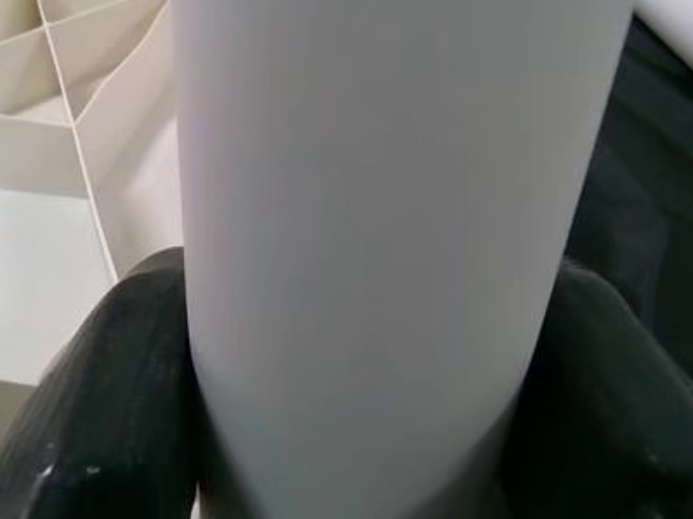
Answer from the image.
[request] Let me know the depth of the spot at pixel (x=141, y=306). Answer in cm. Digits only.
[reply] 6.6
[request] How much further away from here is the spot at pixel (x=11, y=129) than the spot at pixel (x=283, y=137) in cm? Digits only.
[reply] 22.7
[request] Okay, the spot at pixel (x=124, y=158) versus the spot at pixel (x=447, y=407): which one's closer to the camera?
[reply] spot at pixel (x=447, y=407)
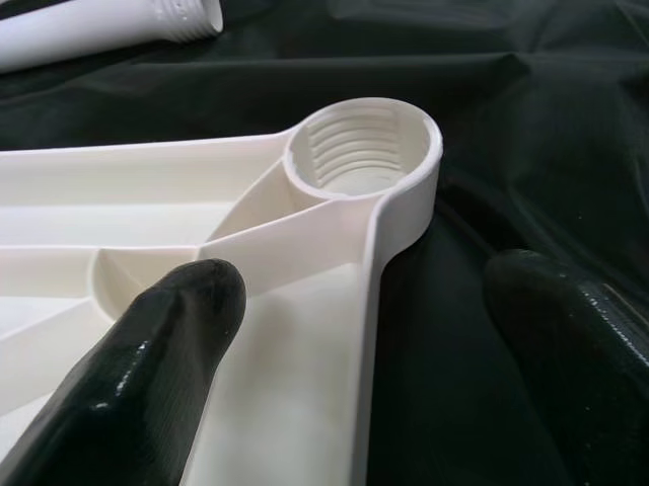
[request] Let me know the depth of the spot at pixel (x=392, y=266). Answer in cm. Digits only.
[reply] 13.9
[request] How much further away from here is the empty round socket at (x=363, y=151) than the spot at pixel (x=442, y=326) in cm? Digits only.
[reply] 3.5
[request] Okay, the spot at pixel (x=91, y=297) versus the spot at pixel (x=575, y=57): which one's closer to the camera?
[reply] spot at pixel (x=91, y=297)
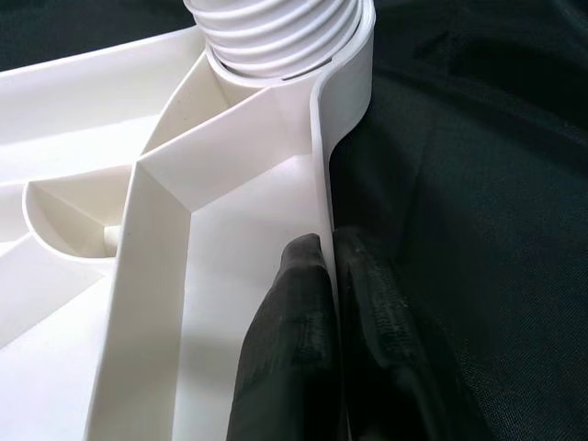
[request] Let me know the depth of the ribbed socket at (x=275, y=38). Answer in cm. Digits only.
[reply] 9.9
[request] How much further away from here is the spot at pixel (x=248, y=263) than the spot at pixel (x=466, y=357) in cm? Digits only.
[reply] 3.4
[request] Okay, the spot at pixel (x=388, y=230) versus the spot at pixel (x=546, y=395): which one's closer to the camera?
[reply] spot at pixel (x=546, y=395)
